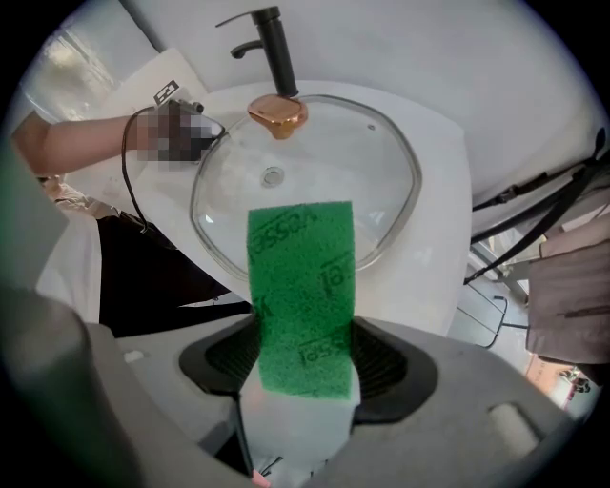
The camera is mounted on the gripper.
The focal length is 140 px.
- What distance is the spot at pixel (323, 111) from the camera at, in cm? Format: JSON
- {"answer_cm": 19}
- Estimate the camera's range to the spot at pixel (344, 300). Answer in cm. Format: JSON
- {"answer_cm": 10}
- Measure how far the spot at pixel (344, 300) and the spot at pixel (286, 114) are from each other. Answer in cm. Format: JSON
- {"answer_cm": 15}
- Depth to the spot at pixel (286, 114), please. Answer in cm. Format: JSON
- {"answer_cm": 9}
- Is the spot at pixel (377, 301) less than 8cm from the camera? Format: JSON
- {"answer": false}
